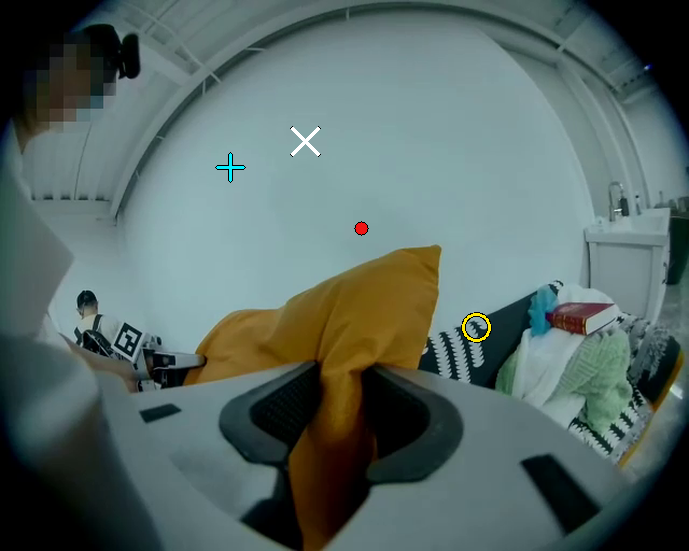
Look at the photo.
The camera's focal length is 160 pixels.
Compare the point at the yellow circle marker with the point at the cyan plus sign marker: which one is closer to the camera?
The point at the yellow circle marker
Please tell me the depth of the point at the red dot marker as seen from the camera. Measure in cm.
Approximately 57.8 centimeters
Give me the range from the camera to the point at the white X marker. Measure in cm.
Approximately 55.5 centimeters
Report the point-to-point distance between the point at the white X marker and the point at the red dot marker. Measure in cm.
Approximately 45.6 centimeters
